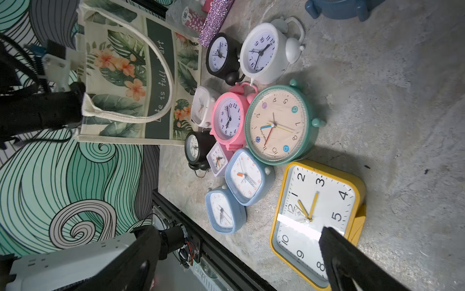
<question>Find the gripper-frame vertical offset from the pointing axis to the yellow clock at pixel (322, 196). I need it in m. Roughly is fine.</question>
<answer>down: 0.08 m</answer>
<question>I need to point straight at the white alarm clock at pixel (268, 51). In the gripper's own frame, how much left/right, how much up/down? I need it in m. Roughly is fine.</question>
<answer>right: 0.05 m, up: 0.10 m</answer>
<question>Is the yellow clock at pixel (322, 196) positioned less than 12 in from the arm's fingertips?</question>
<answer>yes</answer>
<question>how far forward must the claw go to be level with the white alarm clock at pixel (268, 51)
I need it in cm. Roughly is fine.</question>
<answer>27 cm</answer>
